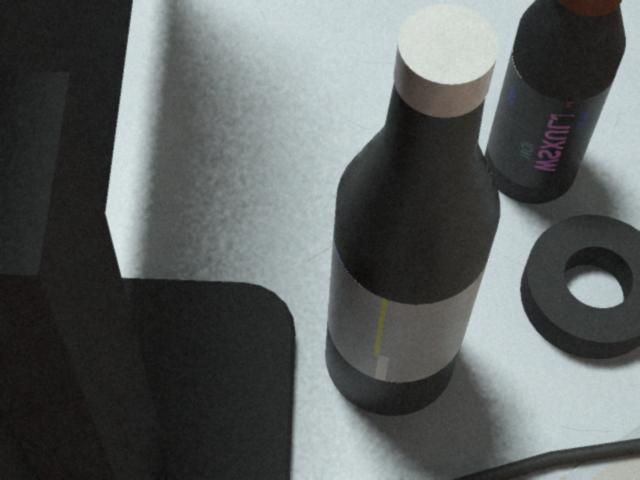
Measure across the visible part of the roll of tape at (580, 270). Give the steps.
Actual span ~ 6.8 cm
Edges: (580, 215), (580, 356)
Span in pixels = 356 - 215 = 141 px
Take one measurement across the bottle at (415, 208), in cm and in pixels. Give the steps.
Actual span ~ 5.9 cm
Edges: (338, 185), (495, 233)
Span in pixels = sqrt((495 - 338)**2 + (233 - 185)**2) = 164 px
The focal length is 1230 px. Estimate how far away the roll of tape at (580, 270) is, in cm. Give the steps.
Depth = focal length * actual span / span in pixels = 1230 * 6.8 / 141 = 59.3 cm
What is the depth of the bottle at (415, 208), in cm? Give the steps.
Depth = focal length * actual span / span in pixels = 1230 * 5.9 / 164 = 44.2 cm
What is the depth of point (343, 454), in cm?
54.4
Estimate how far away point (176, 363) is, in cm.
55.2
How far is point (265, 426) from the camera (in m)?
0.54
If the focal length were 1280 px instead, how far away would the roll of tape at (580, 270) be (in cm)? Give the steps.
Depth = focal length * actual span / span in pixels = 1280 * 6.8 / 141 = 61.7 cm
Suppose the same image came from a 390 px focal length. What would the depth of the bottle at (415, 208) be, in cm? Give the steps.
Depth = focal length * actual span / span in pixels = 390 * 5.9 / 164 = 14.0 cm
